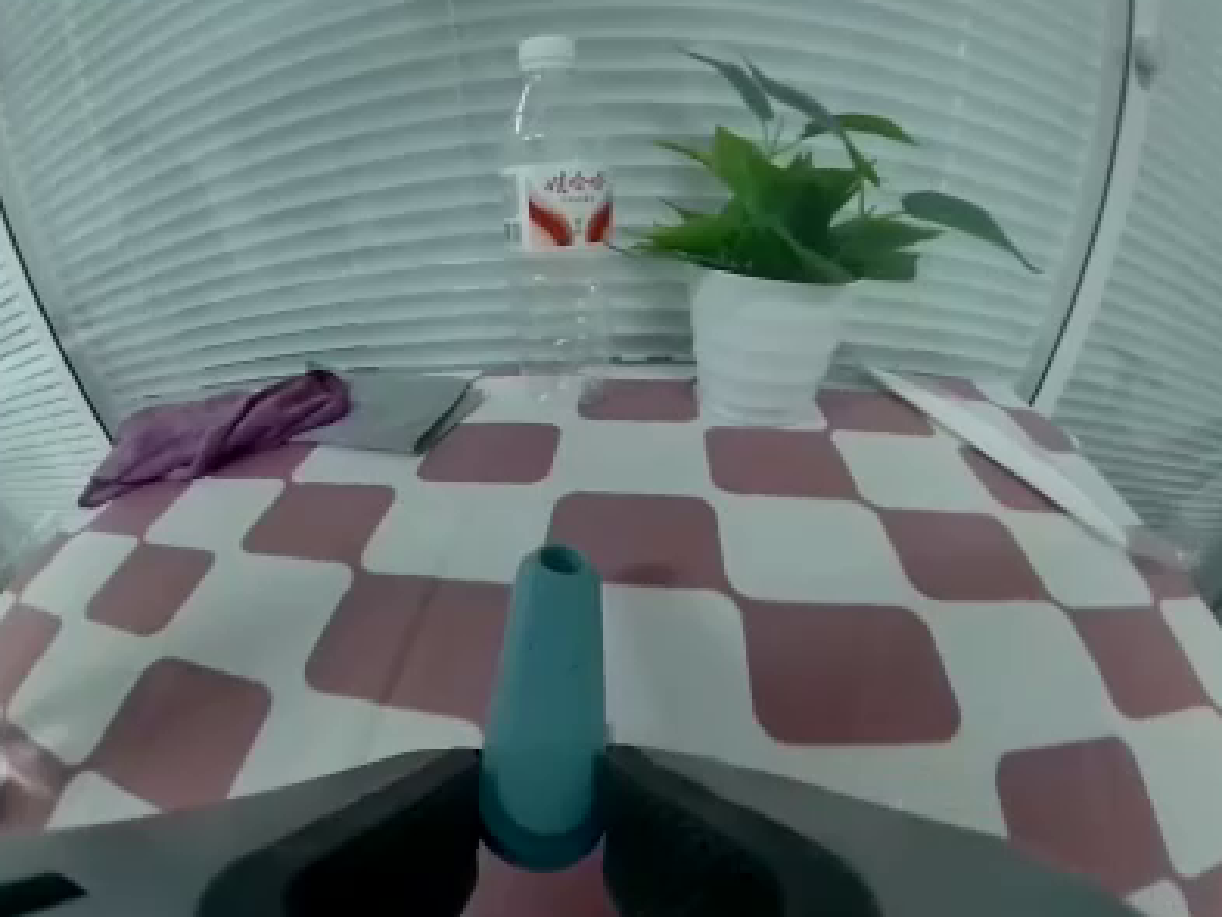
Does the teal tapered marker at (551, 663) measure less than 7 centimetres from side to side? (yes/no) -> yes
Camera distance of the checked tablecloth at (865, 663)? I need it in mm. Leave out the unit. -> 161
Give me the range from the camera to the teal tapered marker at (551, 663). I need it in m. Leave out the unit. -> 0.117
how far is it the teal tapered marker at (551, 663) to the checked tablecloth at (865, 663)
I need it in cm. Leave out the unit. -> 13.4
